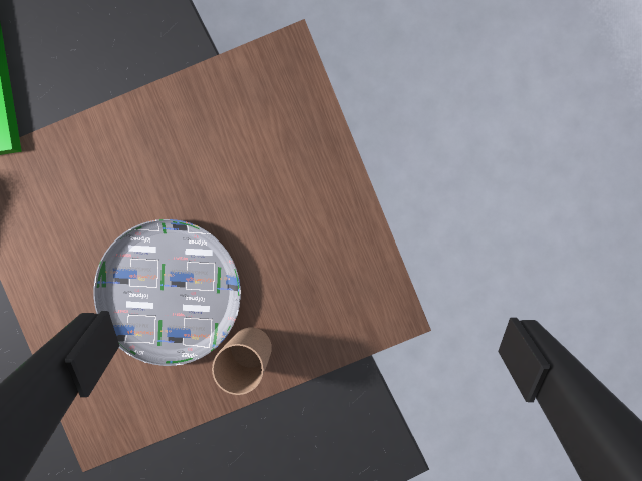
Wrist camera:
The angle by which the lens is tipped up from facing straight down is 1°.
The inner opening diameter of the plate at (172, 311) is 152mm.
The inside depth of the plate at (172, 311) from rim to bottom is 10mm.
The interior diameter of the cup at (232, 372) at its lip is 44mm.
